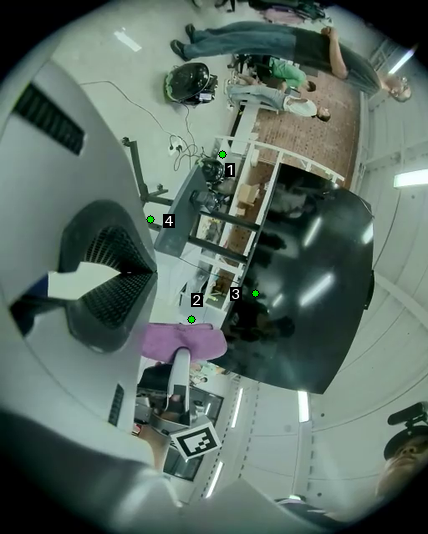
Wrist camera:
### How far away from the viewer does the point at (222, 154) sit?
~154.7 centimetres

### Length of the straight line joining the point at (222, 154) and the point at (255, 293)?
~213.0 centimetres

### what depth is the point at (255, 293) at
~56.8 centimetres

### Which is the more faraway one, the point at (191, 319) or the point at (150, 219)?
The point at (191, 319)

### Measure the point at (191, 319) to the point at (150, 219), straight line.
~261.2 centimetres

